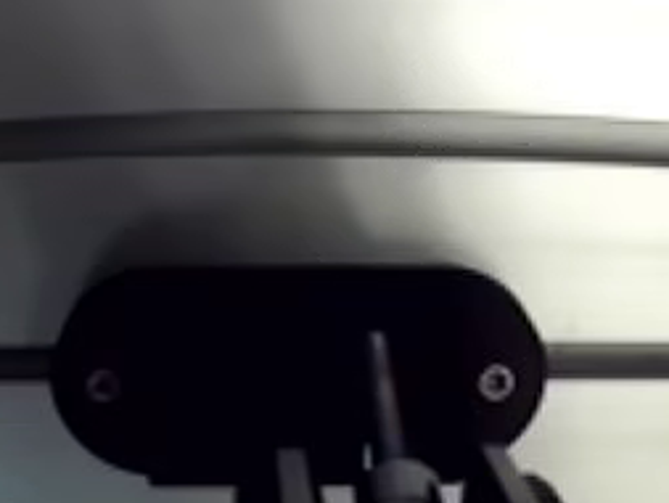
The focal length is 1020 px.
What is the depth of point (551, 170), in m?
0.195
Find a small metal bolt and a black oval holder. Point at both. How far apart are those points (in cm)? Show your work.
Small metal bolt: at (387, 427), depth: about 18.5 cm
Black oval holder: at (181, 374), depth: about 20.6 cm
Gap in the image plane: about 4.0 cm
Depth gap = 20.6 - 18.5 = 2.1 cm
Straight-line distance = sqrt(gap in the image plane^2 + depth gap^2) = sqrt(4.0^2 + 2.1^2) = 4.5 cm
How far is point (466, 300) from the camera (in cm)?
20.3
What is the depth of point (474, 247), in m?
0.204
